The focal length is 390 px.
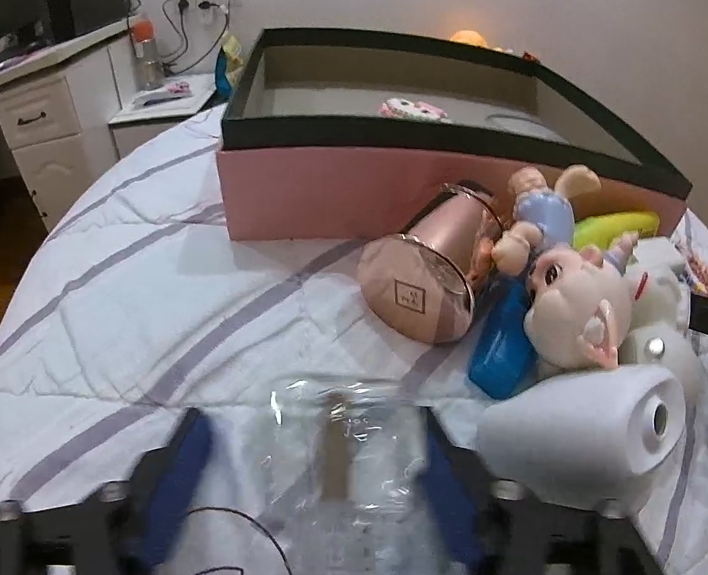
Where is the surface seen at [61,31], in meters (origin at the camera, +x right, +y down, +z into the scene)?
(-0.810, -0.786, 0.696)

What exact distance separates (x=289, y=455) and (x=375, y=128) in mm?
120

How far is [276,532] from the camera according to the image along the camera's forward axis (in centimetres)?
8.7

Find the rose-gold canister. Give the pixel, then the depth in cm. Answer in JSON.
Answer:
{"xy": [424, 279], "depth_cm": 12.4}

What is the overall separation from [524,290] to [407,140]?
0.073 meters

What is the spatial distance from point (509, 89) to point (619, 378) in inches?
14.14

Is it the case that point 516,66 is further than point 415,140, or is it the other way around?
point 516,66

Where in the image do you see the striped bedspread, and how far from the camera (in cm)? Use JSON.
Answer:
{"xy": [164, 303], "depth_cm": 13.6}

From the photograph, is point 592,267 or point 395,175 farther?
point 395,175

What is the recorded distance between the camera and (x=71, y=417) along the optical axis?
9.8cm

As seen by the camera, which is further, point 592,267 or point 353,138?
point 353,138

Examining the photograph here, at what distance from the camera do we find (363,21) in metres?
1.087

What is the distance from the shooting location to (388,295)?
136 mm

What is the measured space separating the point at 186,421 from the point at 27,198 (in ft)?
6.502

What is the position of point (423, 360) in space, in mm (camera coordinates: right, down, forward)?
(25, 25, 133)

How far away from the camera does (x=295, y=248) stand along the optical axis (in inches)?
6.53

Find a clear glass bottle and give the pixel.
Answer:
(346, 466)

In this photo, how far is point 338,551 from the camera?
3.36 inches

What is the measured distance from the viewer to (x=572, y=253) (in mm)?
111

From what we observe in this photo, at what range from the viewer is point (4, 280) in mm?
984
